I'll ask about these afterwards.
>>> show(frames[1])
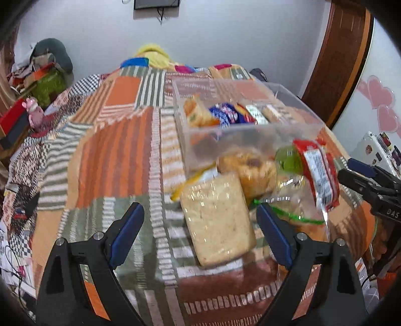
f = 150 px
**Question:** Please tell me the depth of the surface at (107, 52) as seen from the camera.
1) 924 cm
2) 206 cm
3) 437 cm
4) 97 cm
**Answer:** 4) 97 cm

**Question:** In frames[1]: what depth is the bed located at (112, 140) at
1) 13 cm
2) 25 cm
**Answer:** 2) 25 cm

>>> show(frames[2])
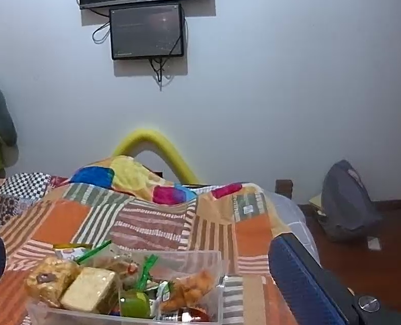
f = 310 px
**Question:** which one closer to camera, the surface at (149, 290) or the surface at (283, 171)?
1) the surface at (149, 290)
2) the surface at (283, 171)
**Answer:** 1) the surface at (149, 290)

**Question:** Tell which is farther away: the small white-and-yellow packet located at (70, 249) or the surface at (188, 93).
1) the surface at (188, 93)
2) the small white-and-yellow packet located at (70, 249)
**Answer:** 1) the surface at (188, 93)

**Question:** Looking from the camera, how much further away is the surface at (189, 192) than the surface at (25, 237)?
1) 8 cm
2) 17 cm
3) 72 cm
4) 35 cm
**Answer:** 4) 35 cm

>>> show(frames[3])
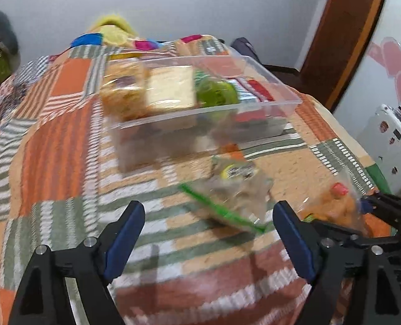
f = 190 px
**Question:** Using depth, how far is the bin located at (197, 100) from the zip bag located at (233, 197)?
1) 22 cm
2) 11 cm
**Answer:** 2) 11 cm

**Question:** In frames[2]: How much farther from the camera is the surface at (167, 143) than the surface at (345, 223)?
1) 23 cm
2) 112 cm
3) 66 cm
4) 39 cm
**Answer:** 1) 23 cm

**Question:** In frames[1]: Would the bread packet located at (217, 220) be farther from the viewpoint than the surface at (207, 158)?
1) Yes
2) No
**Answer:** 2) No

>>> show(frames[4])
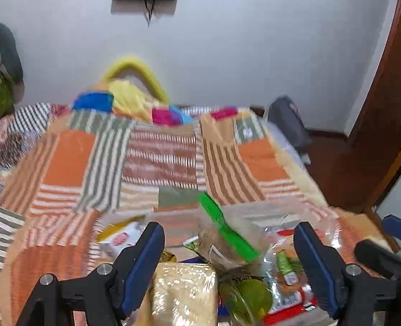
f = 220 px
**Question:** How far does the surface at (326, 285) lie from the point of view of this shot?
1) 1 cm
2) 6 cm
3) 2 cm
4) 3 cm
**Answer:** 2) 6 cm

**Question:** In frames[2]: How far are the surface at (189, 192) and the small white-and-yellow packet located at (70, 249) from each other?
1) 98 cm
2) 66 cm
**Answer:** 2) 66 cm

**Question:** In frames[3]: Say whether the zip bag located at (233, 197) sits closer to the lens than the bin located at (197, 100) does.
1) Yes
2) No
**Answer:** 1) Yes

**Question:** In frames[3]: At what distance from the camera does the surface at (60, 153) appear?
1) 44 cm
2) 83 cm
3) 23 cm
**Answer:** 3) 23 cm

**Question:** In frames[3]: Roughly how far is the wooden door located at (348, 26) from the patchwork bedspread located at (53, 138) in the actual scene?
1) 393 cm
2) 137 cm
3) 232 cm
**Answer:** 3) 232 cm

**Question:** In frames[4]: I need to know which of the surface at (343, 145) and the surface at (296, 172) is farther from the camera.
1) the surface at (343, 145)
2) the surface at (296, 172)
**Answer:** 1) the surface at (343, 145)

